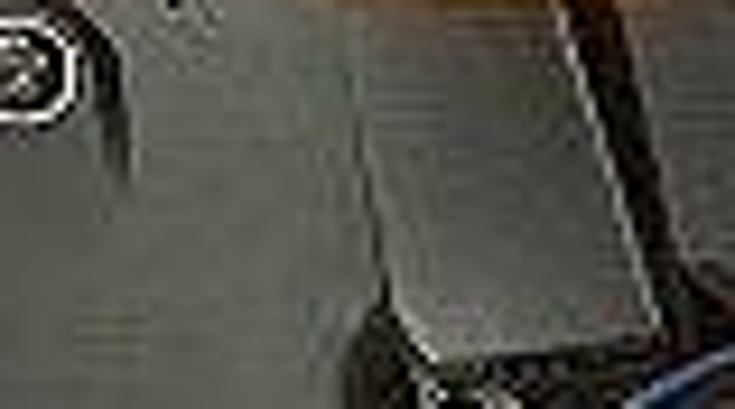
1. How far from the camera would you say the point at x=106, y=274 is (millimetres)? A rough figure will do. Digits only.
407
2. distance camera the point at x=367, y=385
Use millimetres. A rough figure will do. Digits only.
423
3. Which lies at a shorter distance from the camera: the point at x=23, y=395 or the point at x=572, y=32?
point at x=23, y=395
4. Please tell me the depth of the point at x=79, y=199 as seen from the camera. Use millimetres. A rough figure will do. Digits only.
412
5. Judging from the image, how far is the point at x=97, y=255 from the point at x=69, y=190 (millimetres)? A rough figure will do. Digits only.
35
